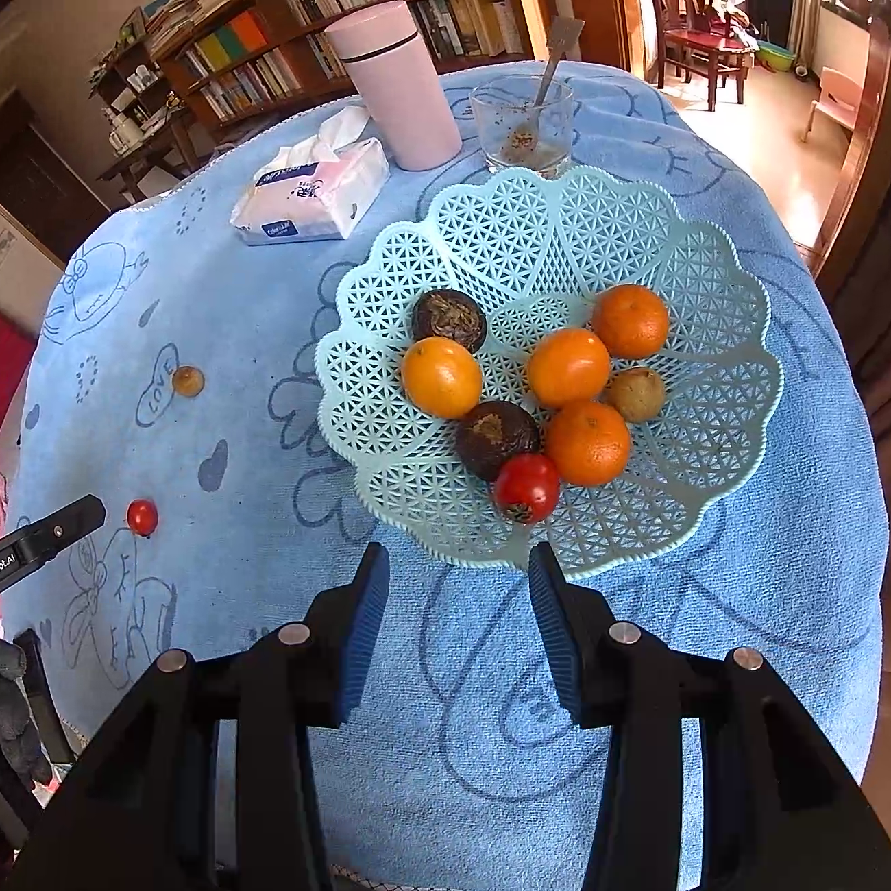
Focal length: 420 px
In terms of distance to the camera, between the loose tomato located at (142,517) and the pale blue lattice basket the larger belongs to the loose tomato.
The estimated width of the red tomato located at (526,486) is 1.1 inches.
From where the picture was taken, the red tomato located at (526,486) is about 6.5 inches away.
Going straight from the red tomato located at (526,486) to the loose tomato located at (142,517) covers 11.0 inches.
